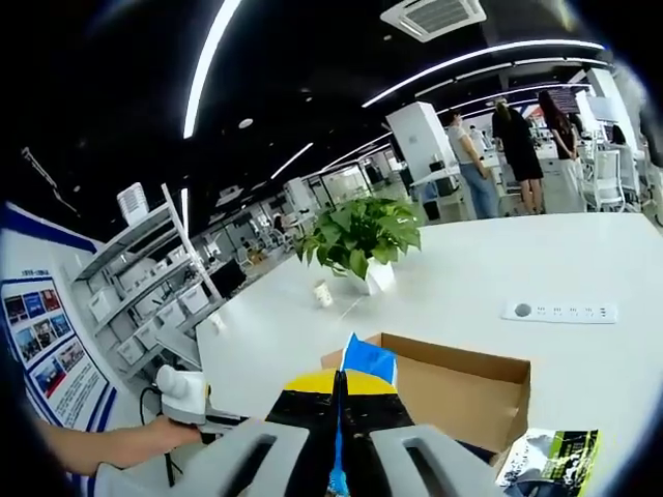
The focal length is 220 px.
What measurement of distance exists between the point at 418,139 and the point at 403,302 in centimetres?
527.7

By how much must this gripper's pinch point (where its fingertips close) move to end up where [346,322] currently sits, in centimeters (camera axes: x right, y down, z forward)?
(0.9, 10.7, 49.8)

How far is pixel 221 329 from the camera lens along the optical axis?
40.05 inches

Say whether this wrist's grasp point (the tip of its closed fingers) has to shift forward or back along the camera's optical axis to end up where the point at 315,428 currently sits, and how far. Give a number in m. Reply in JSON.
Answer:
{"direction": "back", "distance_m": 0.070}

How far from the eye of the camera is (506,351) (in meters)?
0.29

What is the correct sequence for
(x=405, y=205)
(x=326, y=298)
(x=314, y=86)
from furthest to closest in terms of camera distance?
(x=314, y=86)
(x=326, y=298)
(x=405, y=205)

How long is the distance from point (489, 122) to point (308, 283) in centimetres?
653.9

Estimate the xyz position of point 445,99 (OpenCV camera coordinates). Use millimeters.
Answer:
(2915, -4586, 4168)

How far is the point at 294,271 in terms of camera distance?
1.38 metres

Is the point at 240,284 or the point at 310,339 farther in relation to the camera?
the point at 240,284

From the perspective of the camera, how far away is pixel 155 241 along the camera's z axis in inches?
92.11

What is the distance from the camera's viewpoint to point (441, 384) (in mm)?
288

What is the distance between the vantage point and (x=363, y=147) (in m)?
5.19

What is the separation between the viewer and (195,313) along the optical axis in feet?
5.91

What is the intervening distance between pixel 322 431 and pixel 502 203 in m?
3.69

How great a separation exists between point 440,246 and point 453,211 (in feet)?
11.07

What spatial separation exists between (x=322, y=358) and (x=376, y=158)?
5942 mm

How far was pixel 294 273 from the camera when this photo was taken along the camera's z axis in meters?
1.34

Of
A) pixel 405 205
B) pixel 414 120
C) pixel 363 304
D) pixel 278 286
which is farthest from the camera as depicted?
pixel 414 120

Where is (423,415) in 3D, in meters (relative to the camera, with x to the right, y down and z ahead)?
(0.124, 0.222, 0.254)

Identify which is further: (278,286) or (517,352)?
(278,286)

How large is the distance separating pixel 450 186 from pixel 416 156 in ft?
4.91

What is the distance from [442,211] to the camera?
373.5 cm

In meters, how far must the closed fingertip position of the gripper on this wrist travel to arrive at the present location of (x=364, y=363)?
0.007

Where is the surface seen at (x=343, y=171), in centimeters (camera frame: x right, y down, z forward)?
(9.9, -248.5, 531.9)

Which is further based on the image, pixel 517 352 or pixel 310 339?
pixel 310 339

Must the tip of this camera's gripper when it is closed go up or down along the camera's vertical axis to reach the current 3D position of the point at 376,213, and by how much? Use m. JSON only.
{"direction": "up", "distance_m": 0.205}
